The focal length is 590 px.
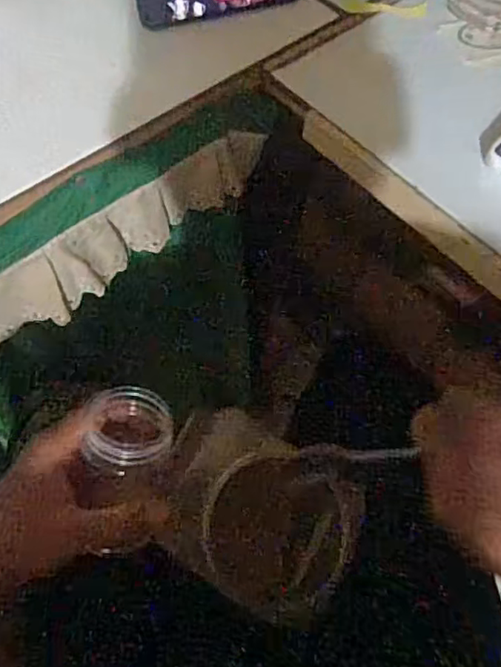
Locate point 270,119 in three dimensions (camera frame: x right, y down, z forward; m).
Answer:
(0.018, -0.205, 0.545)

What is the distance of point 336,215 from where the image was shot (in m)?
0.566

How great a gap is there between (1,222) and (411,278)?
35.2 centimetres

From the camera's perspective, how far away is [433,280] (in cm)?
52.1

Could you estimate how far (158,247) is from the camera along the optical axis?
55.7 cm

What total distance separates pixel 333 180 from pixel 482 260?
167 mm

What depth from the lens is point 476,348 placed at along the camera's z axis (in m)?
0.498

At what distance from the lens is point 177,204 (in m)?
0.556

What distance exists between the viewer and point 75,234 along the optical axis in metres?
0.487

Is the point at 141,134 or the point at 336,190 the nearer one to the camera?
the point at 141,134

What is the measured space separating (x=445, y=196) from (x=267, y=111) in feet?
0.588

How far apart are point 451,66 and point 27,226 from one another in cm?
40.1

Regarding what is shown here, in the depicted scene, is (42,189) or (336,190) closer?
(42,189)

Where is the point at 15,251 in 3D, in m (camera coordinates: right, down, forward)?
(-0.190, -0.067, 0.461)

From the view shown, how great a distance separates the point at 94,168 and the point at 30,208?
0.199 ft

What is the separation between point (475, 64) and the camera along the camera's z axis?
0.522m

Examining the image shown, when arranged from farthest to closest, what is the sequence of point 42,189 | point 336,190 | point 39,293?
point 336,190 > point 39,293 > point 42,189

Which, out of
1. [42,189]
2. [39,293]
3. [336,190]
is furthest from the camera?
[336,190]

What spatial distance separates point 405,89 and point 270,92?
0.128 metres

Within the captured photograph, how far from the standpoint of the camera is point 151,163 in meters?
0.498

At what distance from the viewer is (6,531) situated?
38.8 cm

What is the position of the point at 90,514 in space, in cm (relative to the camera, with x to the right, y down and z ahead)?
(-11.5, 12.6, 43.4)
